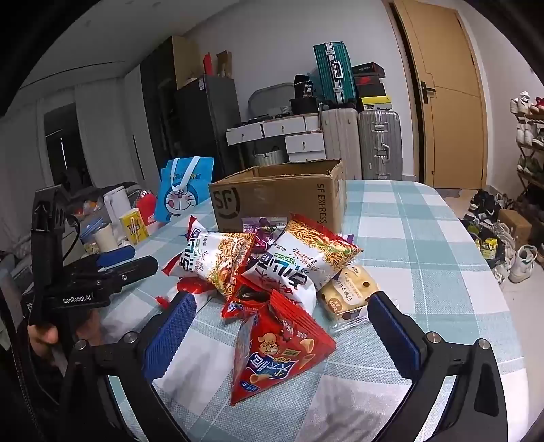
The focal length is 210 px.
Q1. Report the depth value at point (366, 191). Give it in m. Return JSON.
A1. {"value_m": 0.546}

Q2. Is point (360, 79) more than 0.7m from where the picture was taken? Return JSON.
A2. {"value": true}

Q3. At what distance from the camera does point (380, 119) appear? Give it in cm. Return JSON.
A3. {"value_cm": 150.8}

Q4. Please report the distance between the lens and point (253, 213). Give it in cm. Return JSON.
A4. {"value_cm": 33.8}

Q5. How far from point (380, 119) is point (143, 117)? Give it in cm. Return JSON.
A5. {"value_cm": 335.5}

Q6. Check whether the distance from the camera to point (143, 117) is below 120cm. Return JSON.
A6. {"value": false}

